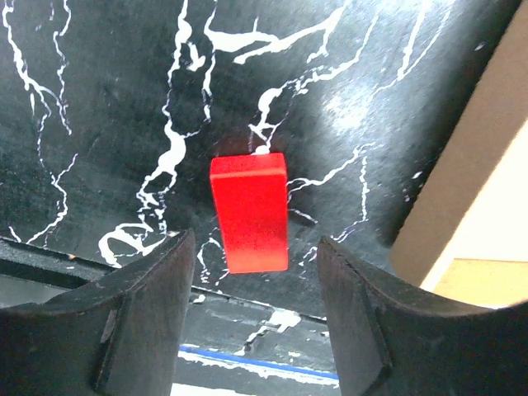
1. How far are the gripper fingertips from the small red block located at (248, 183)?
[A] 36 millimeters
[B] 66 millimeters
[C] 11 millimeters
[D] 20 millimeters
A
